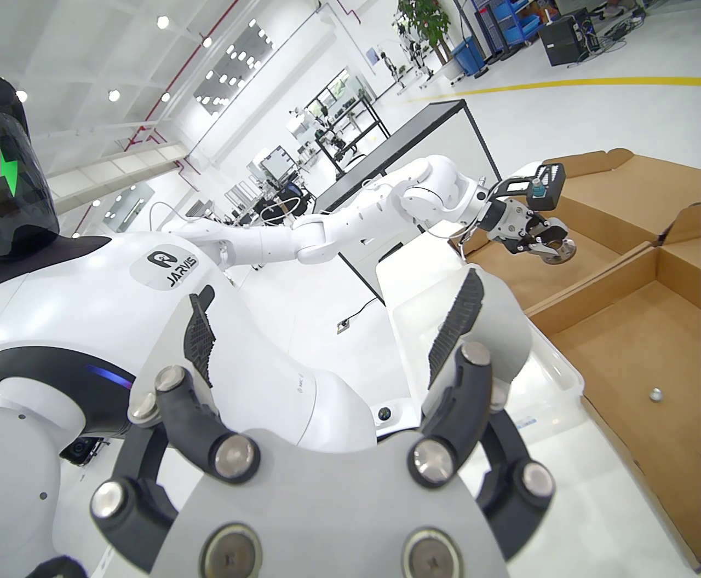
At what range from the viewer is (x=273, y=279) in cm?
446.5

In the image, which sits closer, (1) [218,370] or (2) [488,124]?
(1) [218,370]

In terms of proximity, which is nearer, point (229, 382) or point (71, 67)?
point (229, 382)

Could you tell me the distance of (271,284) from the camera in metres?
4.32

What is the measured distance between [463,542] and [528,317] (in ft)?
1.48

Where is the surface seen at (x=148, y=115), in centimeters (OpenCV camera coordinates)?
(-387.2, -344.6, 521.0)

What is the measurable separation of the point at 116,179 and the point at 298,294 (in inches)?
164.03

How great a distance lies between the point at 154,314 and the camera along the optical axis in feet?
0.99

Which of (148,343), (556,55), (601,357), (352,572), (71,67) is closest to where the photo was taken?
(352,572)

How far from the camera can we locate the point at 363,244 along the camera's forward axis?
1126mm

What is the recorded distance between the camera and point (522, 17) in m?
3.08

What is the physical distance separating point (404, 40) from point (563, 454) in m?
5.80

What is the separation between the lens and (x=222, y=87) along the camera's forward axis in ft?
16.96

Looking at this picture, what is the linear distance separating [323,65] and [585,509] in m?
6.32

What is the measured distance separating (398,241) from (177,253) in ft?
2.98

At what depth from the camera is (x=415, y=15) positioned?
9.940ft

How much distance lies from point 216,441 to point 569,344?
0.52 metres

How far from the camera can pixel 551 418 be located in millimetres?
316

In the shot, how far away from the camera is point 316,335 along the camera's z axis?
257.3 cm

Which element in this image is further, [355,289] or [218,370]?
[355,289]

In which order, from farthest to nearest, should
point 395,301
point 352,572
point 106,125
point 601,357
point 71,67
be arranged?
point 106,125 → point 71,67 → point 395,301 → point 601,357 → point 352,572

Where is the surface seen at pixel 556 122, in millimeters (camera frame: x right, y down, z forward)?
(1873, -1359, 2041)

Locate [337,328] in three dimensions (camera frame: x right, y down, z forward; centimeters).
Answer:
(0.0, 42.2, 240.2)
